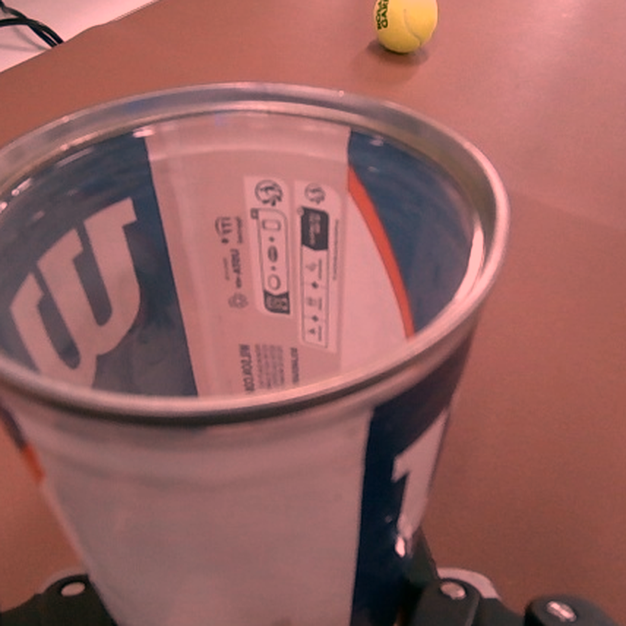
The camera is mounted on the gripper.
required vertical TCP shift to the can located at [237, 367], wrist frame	Up 5.4 centimetres
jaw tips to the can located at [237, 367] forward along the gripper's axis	1.2 centimetres
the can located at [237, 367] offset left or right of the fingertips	Left 1.3 centimetres
